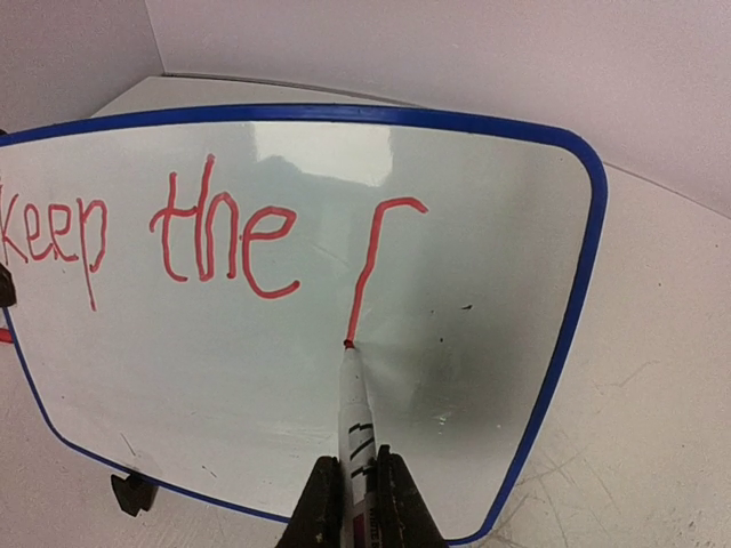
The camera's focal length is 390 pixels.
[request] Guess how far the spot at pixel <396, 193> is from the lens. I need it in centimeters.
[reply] 12.0 cm
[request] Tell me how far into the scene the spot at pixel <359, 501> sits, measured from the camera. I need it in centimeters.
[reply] 7.5 cm
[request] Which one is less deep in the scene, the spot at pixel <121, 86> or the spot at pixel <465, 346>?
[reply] the spot at pixel <465, 346>
